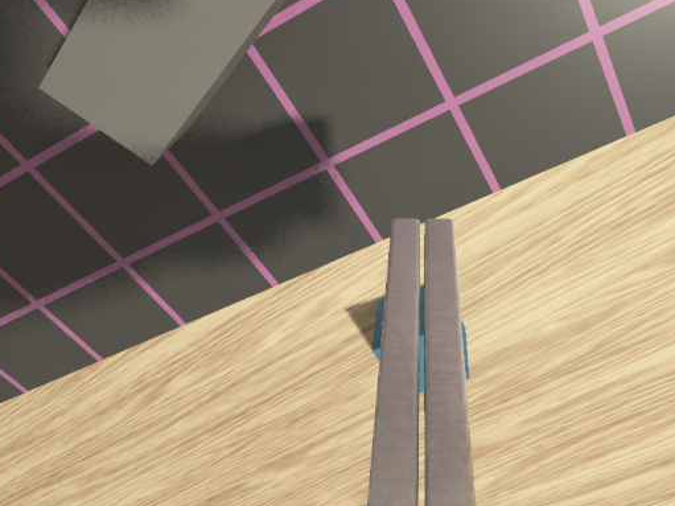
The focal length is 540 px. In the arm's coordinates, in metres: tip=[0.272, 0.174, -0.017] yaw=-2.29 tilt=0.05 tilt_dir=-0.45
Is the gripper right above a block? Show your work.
Block: pixel (184, 7)
Going straight down, the gripper lands at: (425, 117)
Gap right in the image ≈ -0.060 m
Gap up in the image ≈ 0.040 m
Image right, in the arm's axes = (cos(yaw), sin(yaw)) = (cos(-2.29), sin(-2.29)) = (-0.659, -0.752)
Image up, in the arm's axes = (-sin(yaw), cos(yaw)) = (0.752, -0.659)
Move = gap right × image right + gap up × image up = -0.060 × (-0.659, -0.752) + 0.040 × (0.752, -0.659) = (0.070, 0.019) m
Target = tip + move = (0.272, 0.174) + (0.070, 0.019) = (0.342, 0.193) m
Distance to move = √(0.070² + 0.019²) = 0.073 m
Lined up (within 0.02 m)? 0.073 ≥ 0.02, so no
